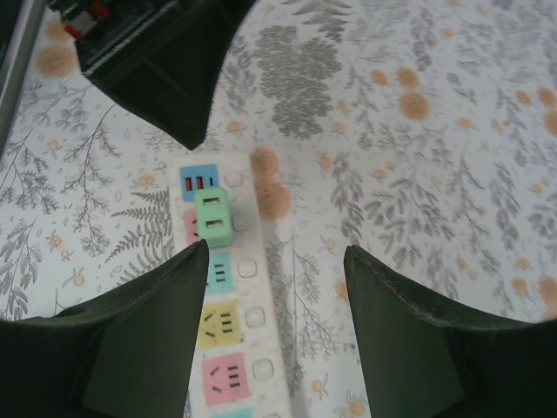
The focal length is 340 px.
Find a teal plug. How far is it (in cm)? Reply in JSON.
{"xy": [213, 215], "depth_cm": 26.1}
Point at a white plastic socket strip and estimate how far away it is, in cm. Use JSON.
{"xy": [238, 374], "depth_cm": 27.4}
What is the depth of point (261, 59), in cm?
40.1
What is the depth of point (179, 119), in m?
0.19
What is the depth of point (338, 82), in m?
0.41
